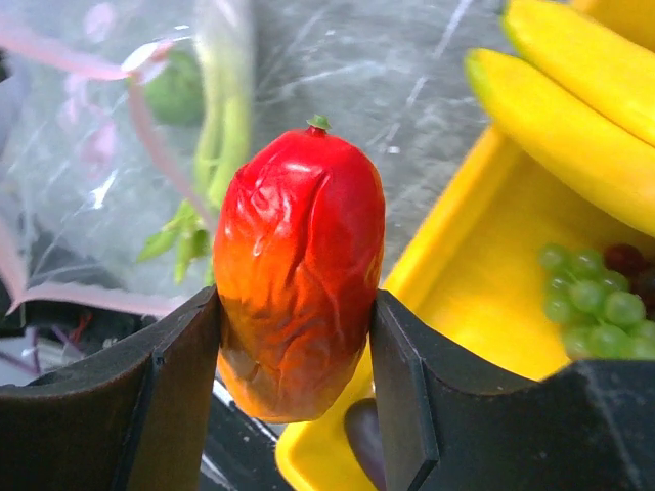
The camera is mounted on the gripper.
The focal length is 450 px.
**Is it the surface at (430, 220) or the surface at (269, 172) that's farther from the camera?**
The more distant is the surface at (430, 220).

**How far does the surface at (85, 349) lie from the point of view of this shot, in inches?**
Looks like 18.8 inches.

**Estimate the distance from the camera to the surface at (243, 422). I need it in inches.**
Looks like 15.4 inches.

**what is distance of the surface at (404, 358) to the camera
I need it in inches.**
Somewhere near 3.7 inches.

**Tell me how far into the scene the surface at (394, 106) sits, measured from the camera. I need it in inches.**
14.1 inches or so.

